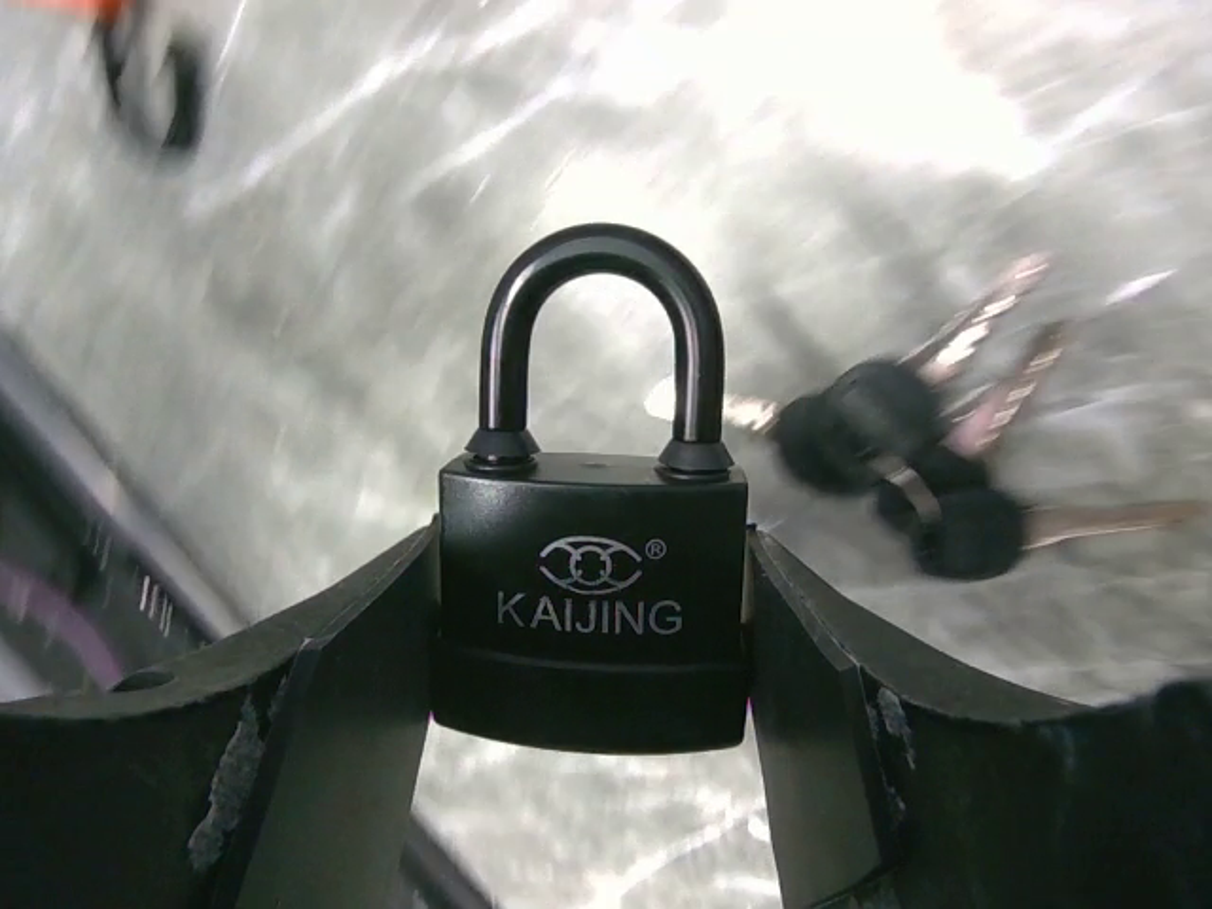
What is the real-world size of the black padlock located at [595, 567] at its longest?

Roughly 8.5 centimetres.

The black padlock located at [595, 567] — how wide is it in reality?

Looks like 5.0 centimetres.

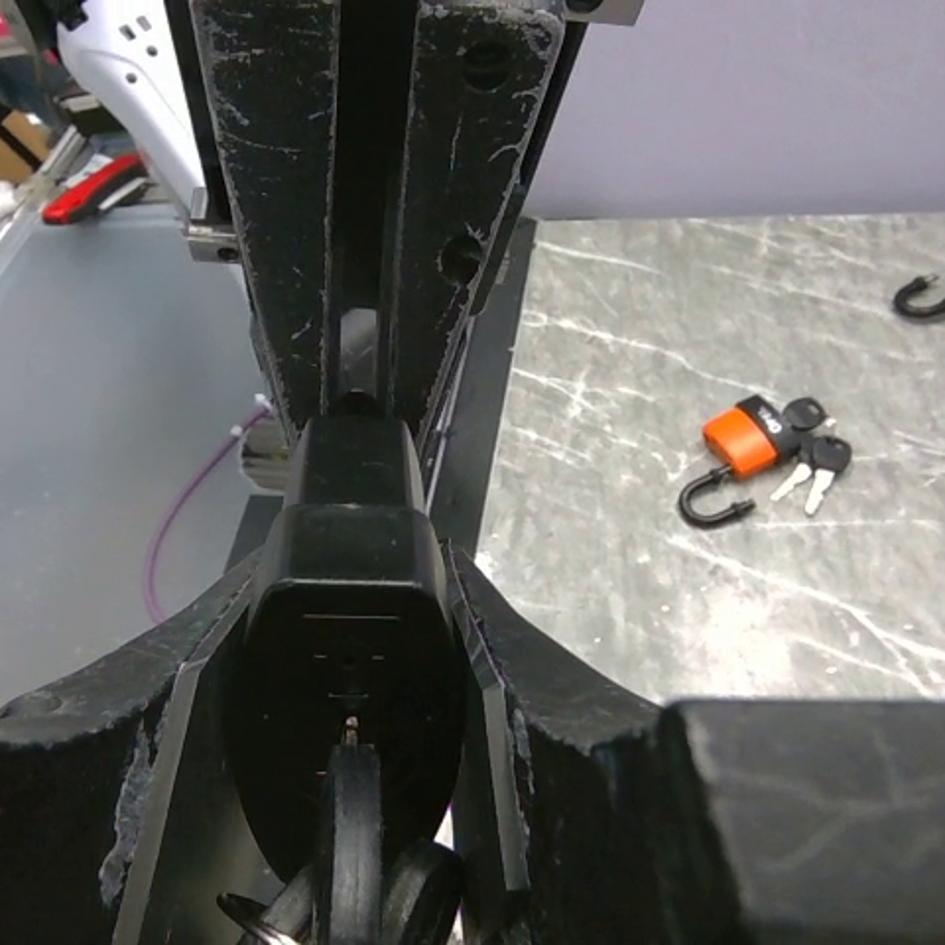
The padlock located at [751, 438] — how wide is it in reality?

Looks like 4.6 centimetres.

